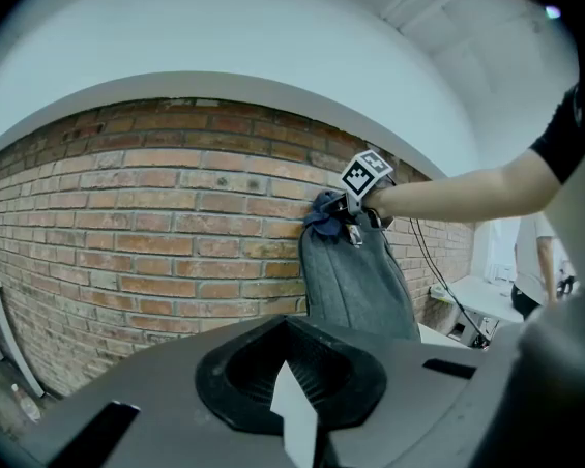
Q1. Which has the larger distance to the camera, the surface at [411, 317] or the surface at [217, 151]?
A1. The surface at [217, 151]

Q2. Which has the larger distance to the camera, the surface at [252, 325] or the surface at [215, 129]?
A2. The surface at [215, 129]

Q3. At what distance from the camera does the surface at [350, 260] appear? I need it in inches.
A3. 13.9 in

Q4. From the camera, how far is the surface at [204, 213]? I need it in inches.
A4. 14.2 in

